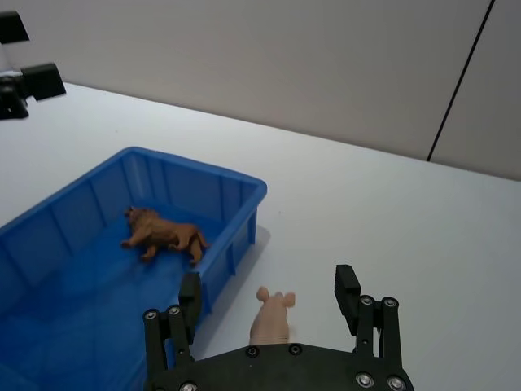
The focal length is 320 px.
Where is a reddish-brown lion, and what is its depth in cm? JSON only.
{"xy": [164, 232], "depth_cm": 32.9}
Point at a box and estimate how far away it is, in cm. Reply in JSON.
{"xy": [242, 184], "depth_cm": 33.3}
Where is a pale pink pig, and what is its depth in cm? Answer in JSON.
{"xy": [270, 318], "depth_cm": 23.5}
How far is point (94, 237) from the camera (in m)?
0.350
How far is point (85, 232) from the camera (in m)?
0.336
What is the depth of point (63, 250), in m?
0.316
